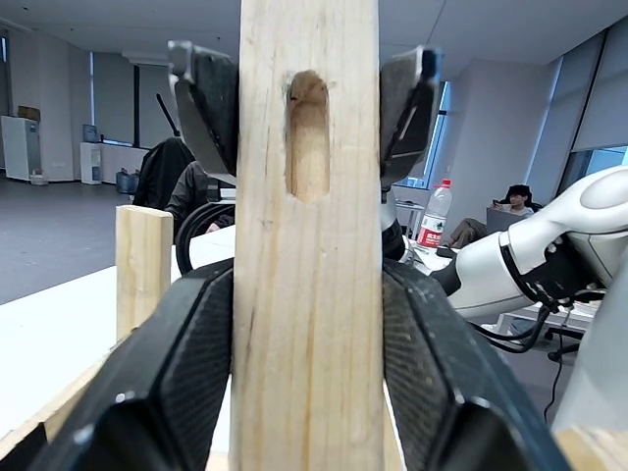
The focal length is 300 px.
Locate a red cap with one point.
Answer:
(445, 183)

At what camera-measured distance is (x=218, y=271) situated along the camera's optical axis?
0.079m

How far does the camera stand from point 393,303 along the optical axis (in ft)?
0.245

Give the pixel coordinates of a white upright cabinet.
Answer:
(15,147)

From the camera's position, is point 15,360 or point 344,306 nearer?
point 344,306

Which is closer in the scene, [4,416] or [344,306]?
[344,306]

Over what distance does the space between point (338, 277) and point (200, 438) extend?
4.8 cm

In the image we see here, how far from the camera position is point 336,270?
0.078 metres

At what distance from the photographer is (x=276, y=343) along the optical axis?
7.5cm

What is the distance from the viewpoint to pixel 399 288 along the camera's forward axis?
7.3 cm

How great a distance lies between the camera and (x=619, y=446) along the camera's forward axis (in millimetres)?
91

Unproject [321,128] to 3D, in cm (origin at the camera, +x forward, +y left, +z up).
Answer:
(8.8, -0.2, 3.6)

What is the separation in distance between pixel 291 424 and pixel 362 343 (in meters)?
0.026

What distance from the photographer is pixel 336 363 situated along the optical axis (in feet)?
0.247

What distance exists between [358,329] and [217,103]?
0.226 ft

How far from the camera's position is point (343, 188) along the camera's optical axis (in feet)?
0.262

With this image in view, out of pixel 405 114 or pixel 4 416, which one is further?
pixel 4 416

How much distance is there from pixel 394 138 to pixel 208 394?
76mm

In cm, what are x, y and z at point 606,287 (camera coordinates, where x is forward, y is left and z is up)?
(24.9, -24.7, -3.1)
